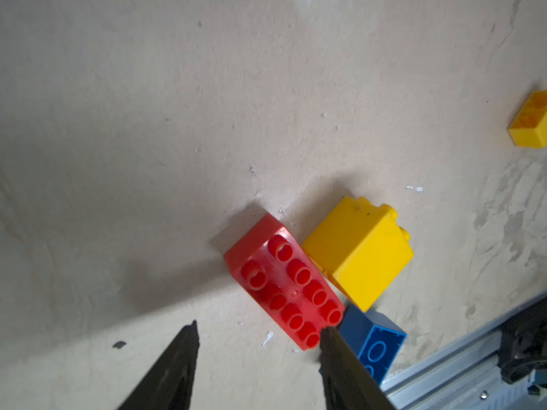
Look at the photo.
Distance to the camera of the square yellow brick at pixel [357, 252], compared with the small yellow brick at pixel [539, 117]: closer.
Left/right direction to push the small yellow brick at pixel [539, 117] to the square yellow brick at pixel [357, 252]: left.
The small yellow brick at pixel [539, 117] is the target; the vertical direction the square yellow brick at pixel [357, 252] needs to travel in the image is up.
If the robot picked up the oblong red brick at pixel [285, 290], it would carry it to the blue brick at pixel [375, 342] by moving it to the right in the frame.
In this shot, the vertical image direction of the blue brick at pixel [375, 342] with respect to the small yellow brick at pixel [539, 117] is down.
